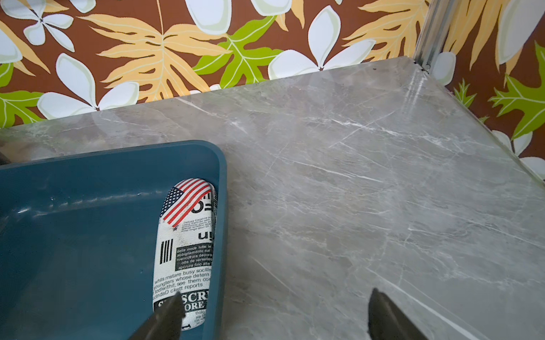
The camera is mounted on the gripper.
Does the camera see point (162, 265) from a shorter distance than point (30, 108)?
Answer:
yes
How far does the camera sit from point (356, 256)?
Answer:
26.4 cm
At what distance from the camera does point (507, 68) appear?
Answer:
37.9 cm
How far apart, point to point, are point (162, 265) and point (356, 256)?
Answer:
20.4 cm
Depth check: which is nearer the camera, point (122, 231) or point (456, 85)?
Answer:
point (122, 231)
depth from camera for point (400, 42)
Answer:
52.0 cm
Estimate the distance that separates point (30, 108) and point (456, 85).
Answer:
89.0 cm
